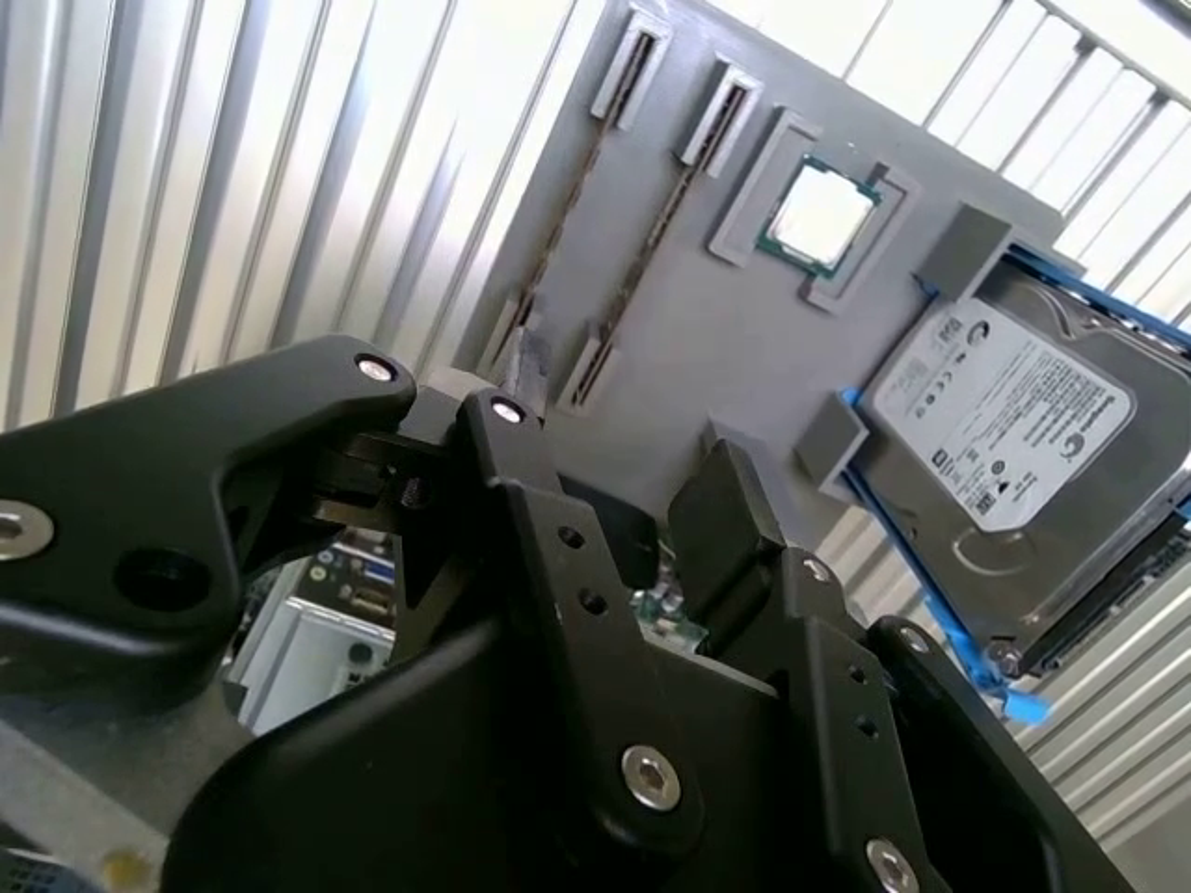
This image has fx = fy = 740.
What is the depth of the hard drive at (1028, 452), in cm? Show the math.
Physical size ≈ 9.8 cm
Edge pixels: (918, 557), (1149, 338)
Size in the image = √((1149 − 918)² + (557 − 338)²) = 318 px
Distance = focal length × physical size / size in the image = 740 × 9.8 / 318 = 22.8 cm
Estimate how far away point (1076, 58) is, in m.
0.275
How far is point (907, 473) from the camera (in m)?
0.283
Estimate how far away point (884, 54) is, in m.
0.272
